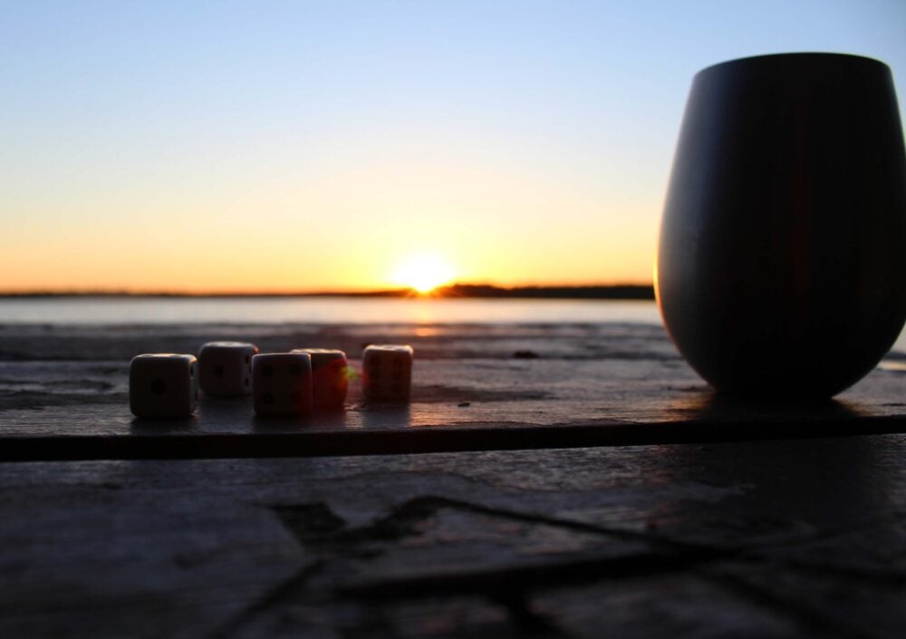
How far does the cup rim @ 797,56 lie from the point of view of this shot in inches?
11.6

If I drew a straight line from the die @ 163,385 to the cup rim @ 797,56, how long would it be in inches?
8.1

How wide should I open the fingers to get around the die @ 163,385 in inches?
0.7

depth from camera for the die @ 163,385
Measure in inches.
11.0

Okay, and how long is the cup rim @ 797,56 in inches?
2.2

